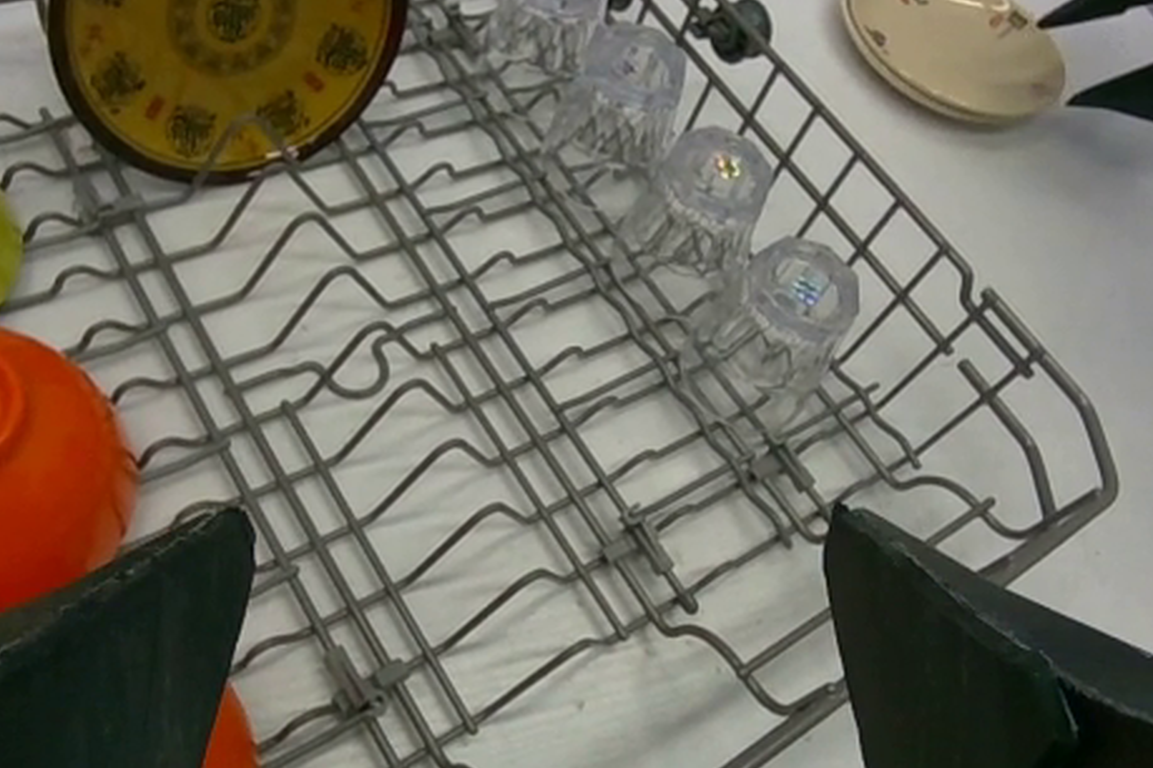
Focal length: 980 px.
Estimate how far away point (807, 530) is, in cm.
42.9
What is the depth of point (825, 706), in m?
0.32
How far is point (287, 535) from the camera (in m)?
0.37
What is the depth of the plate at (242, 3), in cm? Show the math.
True span ≈ 14.3 cm
Endpoints: (51, 3), (405, 3)
Span in pixels = 405 - 51 = 354 px
Distance = focal length · true span / span in pixels = 980 · 14.3 / 354 = 39.6 cm
